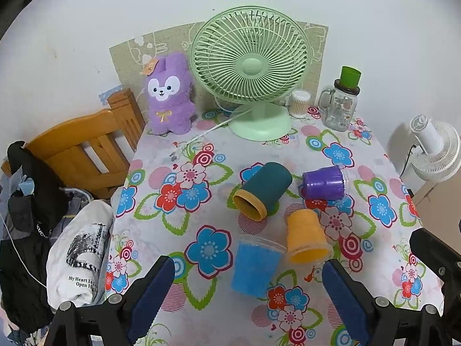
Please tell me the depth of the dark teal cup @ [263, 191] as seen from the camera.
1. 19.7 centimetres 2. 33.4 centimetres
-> 2. 33.4 centimetres
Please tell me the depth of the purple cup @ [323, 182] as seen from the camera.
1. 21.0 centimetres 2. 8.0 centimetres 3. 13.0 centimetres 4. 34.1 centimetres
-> 4. 34.1 centimetres
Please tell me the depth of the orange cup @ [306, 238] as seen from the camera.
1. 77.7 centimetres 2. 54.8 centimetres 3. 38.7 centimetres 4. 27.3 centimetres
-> 4. 27.3 centimetres
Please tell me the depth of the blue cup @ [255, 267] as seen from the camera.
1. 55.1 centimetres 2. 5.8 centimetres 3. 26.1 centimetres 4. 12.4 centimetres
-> 3. 26.1 centimetres
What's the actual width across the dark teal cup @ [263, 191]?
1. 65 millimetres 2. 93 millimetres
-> 1. 65 millimetres
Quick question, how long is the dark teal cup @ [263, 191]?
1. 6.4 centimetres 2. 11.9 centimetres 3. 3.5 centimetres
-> 2. 11.9 centimetres
